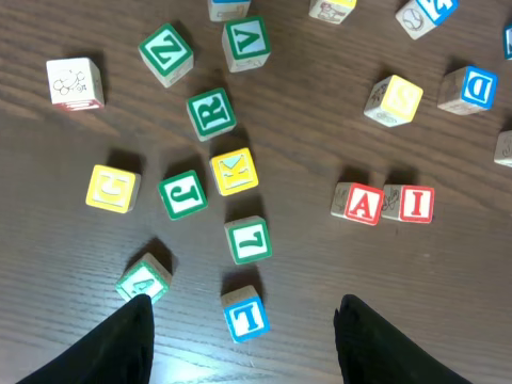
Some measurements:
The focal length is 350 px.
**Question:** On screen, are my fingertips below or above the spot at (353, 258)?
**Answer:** In the shot, the fingertips are below the spot at (353, 258).

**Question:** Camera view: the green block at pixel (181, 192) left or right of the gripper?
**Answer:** Left, as far as I can tell.

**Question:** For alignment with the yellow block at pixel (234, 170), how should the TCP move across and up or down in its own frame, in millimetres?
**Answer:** Go 6 mm left and 28 mm down.

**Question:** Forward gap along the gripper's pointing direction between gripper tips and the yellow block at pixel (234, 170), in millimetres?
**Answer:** 172 mm.

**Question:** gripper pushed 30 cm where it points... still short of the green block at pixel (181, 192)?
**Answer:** No

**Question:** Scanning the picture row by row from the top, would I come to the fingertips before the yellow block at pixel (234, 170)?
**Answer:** No.

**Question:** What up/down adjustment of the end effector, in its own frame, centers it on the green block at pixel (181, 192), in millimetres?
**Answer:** Go 41 mm down.

